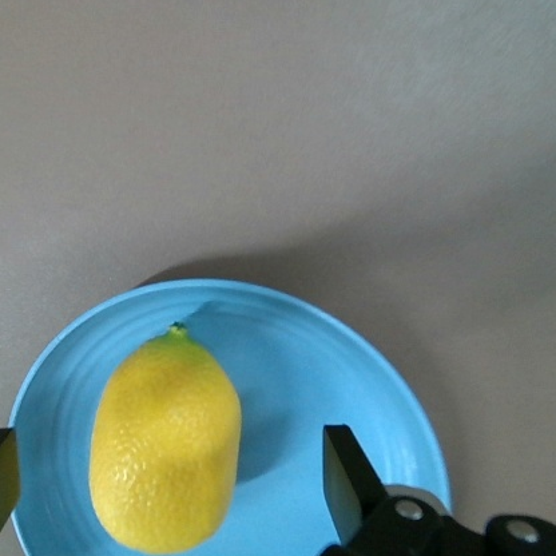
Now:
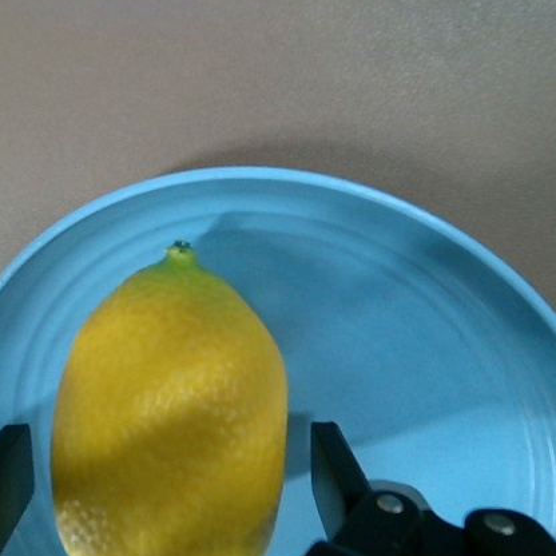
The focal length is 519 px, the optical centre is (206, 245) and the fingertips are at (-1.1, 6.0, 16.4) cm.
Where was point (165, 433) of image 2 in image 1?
[164, 445]
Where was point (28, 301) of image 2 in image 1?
[72, 351]
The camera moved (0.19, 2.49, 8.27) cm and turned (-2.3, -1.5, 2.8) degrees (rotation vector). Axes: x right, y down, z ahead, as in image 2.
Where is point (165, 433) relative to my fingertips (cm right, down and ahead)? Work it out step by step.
In image 1: (164, 445)
Lens distortion: small
With the camera's turn undone = (164, 445) rotated by (2.3, 1.5, -2.8) degrees = (187, 423)
Parallax in x = 187 - 165 = 22 px
Pixels from centre = 187 - 206 = -19 px
Depth = (focal length * move right - pixels from centre * move ahead) / parallax = (519 * 0.19 - (-19) * 8.27) / 22 = (98.61 - (-157.13)) / 22 = 255.74 / 22 = 11.6 cm
Right of the camera = (x - centre x) * depth / focal length = (165 - 206) * 11.6 / 519 = -0.9 cm
Down from the camera = (y - centre y) * depth / focal length = (433 - 245) * 11.6 / 519 = 4.2 cm
From the fingertips = (right, down, depth) - fingertips = (-0.9, 4.2, 11.6) - (-1.1, 6.0, 16.4) = (0.2, -1.8, -4.8) cm
Between the fingers? no
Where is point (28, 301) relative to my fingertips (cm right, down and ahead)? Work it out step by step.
In image 1: (72, 351)
Lens distortion: small
With the camera's turn undone = (72, 351) rotated by (2.3, 1.5, -2.8) degrees = (92, 335)
Parallax in x = 92 - 28 = 64 px
Pixels from centre = 92 - 206 = -114 px
Depth = (focal length * move right - pixels from centre * move ahead) / parallax = (519 * 0.19 - (-114) * 8.27) / 64 = (98.61 - (-942.78)) / 64 = 1041.39 / 64 = 16.3 cm
Right of the camera = (x - centre x) * depth / focal length = (28 - 206) * 16.3 / 519 = -5.6 cm
Down from the camera = (y - centre y) * depth / focal length = (301 - 245) * 16.3 / 519 = 1.8 cm
From the fingertips = (right, down, depth) - fingertips = (-5.6, 1.8, 16.3) - (-1.1, 6.0, 16.4) = (-4.5, -4.2, -0.1) cm
Between the fingers? no
